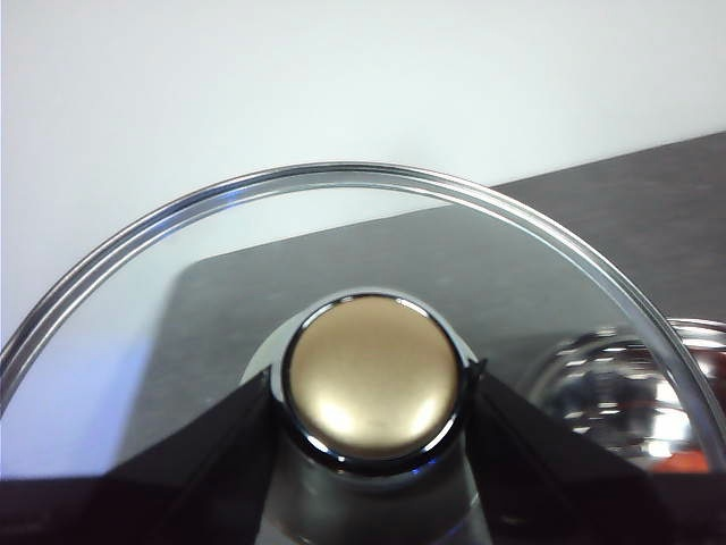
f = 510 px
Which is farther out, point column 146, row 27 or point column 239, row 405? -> point column 146, row 27
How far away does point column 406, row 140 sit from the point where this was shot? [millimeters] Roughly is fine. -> 793
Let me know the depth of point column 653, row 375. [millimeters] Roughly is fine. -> 414
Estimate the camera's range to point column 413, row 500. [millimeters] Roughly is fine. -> 109
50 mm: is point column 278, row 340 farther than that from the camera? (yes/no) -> Yes
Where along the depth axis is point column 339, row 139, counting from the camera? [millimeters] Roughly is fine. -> 774
